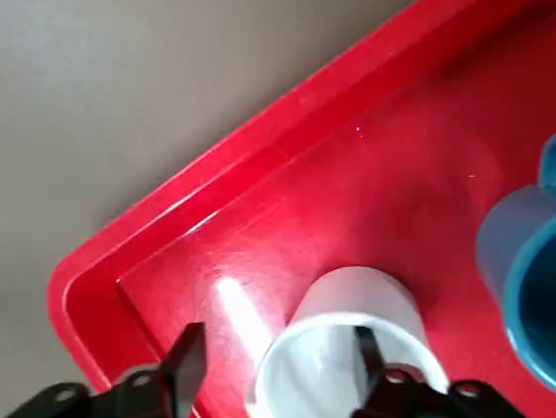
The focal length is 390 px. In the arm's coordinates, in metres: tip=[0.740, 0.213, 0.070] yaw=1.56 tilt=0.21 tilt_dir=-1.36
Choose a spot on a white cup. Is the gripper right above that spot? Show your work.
White cup: pixel (302, 393)
Spot straight below the gripper: (281, 335)
Gap right in the picture ≈ 0.002 m
Gap up in the picture ≈ -0.045 m
Picture right, in the arm's axes = (cos(yaw), sin(yaw)) = (cos(1.56), sin(1.56)) = (0.011, 1.000)
Picture up, in the arm's axes = (-sin(yaw), cos(yaw)) = (-1.000, 0.011)
Move = gap right · picture right + gap up · picture up = 0.002 · (0.011, 1.000) + (-0.045) · (-1.000, 0.011) = (0.045, 0.002) m
Target = tip + move = (0.740, 0.213) + (0.045, 0.002) = (0.785, 0.215) m
Distance to move = √(0.045² + 0.002²) = 0.045 m
Lined up (within 0.02 m)? 0.045 ≥ 0.02, so no
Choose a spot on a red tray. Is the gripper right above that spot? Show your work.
Red tray: pixel (377, 167)
Spot straight below the gripper: (281, 335)
Gap right in the picture ≈ 0.035 m
Gap up in the picture ≈ 0.064 m
Picture right, in the arm's axes = (cos(yaw), sin(yaw)) = (cos(1.56), sin(1.56)) = (0.011, 1.000)
Picture up, in the arm's axes = (-sin(yaw), cos(yaw)) = (-1.000, 0.011)
Move = gap right · picture right + gap up · picture up = 0.035 · (0.011, 1.000) + 0.064 · (-1.000, 0.011) = (-0.064, 0.036) m
Target = tip + move = (0.740, 0.213) + (-0.064, 0.036) = (0.676, 0.249) m
Distance to move = √((-0.064)² + 0.036²) = 0.073 m
Lined up (within 0.02 m)? 0.073 ≥ 0.02, so no
